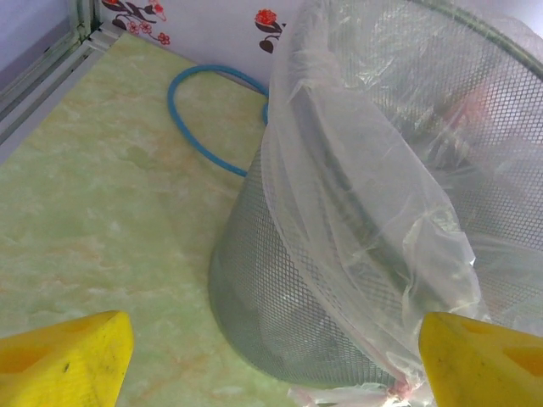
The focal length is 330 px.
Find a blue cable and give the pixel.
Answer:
(186,133)

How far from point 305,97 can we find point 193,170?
1.069ft

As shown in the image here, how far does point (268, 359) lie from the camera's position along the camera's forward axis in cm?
29.3

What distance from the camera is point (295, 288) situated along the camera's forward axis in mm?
202

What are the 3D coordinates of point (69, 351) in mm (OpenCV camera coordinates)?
(-40, 29, 65)

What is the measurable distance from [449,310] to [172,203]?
0.35 metres

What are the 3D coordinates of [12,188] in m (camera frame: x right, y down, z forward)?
(-0.268, -0.015, 0.341)

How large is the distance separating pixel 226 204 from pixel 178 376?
0.20 metres

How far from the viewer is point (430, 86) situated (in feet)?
0.94

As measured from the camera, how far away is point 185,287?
35.5 cm

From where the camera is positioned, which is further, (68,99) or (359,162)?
(68,99)

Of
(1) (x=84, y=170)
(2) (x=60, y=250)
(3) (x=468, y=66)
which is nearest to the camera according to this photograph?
(3) (x=468, y=66)

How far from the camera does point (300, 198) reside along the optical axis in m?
0.13

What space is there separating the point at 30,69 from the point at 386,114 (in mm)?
462

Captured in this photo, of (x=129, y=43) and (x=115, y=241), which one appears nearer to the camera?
(x=115, y=241)

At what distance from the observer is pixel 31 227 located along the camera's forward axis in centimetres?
32.9

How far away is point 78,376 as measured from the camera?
6.8 cm

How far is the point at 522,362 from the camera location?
2.62 inches
